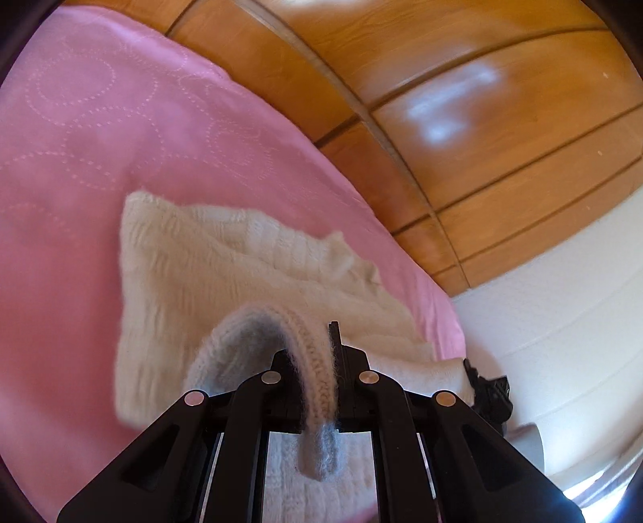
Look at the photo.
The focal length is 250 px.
Query: Quick sanity check: point (416,289) more than 31 cm out from the camera?
Result: yes
Query: Tell me if point (250,193) is farther away than point (446,283).
Result: no
Query: Can you tell how far point (443,245) is from the camera? Round it.
Result: 84 cm
Query: what's the real distance point (446,283) to point (443,245)
Round it.
Result: 34 cm
Query: How far is point (224,81) from me, looking through this camera? Round it.
Result: 28 cm
Query: Estimate the distance from the camera to point (424,120). Round it.
Result: 44 cm
